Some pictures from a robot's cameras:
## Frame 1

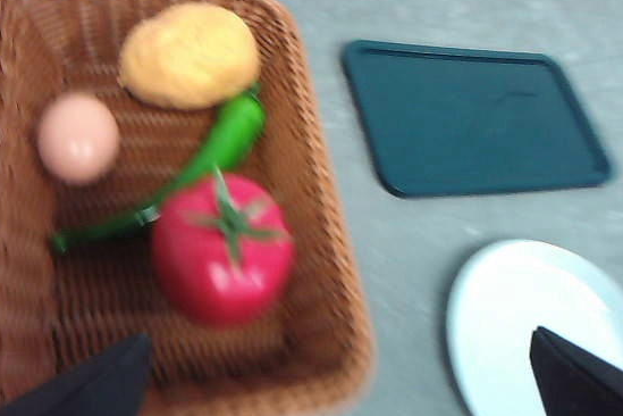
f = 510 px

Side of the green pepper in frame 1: left.
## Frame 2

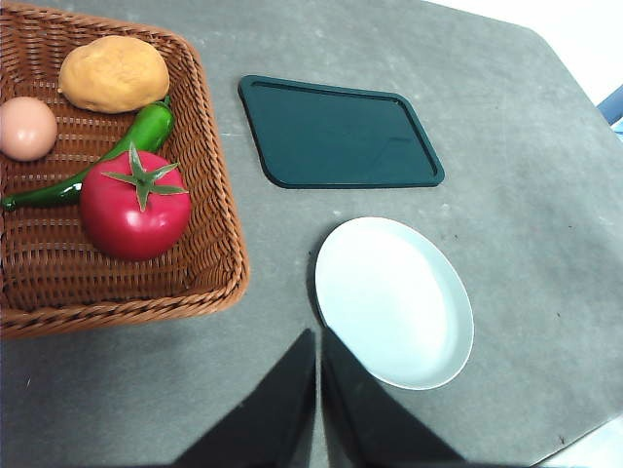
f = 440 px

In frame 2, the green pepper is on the left.
